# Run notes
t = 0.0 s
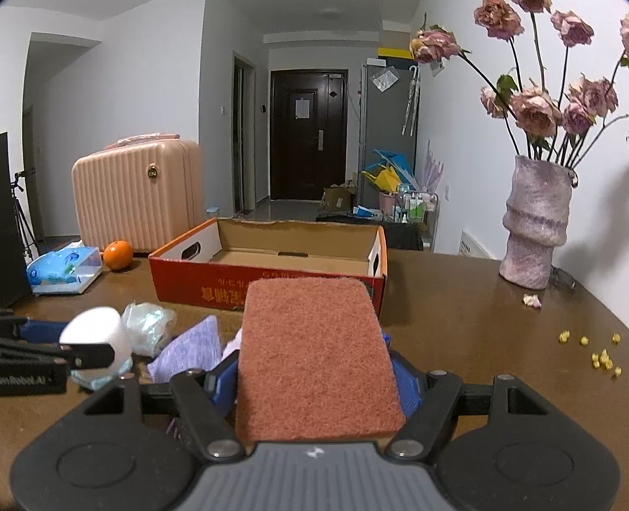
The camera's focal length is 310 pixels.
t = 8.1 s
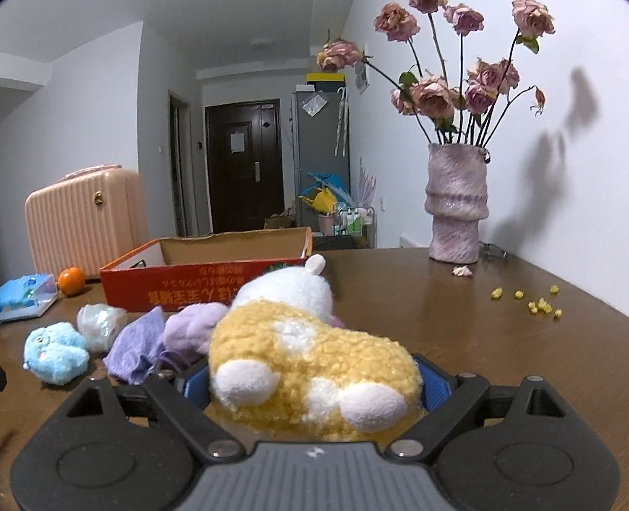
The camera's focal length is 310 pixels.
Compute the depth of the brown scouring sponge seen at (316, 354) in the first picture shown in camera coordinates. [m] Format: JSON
{"result_m": 0.12}
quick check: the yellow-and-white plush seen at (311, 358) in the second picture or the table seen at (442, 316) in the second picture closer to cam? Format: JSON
{"result": "yellow-and-white plush"}
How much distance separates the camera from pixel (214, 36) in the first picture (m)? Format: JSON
{"result_m": 2.44}
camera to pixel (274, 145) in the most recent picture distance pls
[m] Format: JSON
{"result_m": 4.62}
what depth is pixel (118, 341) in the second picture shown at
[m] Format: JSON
{"result_m": 0.26}
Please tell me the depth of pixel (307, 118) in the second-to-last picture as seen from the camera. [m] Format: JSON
{"result_m": 4.46}
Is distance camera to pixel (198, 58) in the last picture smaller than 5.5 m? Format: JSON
{"result": true}
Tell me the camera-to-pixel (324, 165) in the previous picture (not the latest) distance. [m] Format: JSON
{"result_m": 4.70}
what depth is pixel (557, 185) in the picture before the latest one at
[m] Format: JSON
{"result_m": 0.40}
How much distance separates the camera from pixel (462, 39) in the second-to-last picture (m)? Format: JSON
{"result_m": 1.28}
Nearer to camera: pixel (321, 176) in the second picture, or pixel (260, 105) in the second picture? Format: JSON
{"result": "pixel (321, 176) in the second picture"}
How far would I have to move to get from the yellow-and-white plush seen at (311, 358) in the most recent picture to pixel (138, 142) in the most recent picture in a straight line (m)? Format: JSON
{"result_m": 3.02}
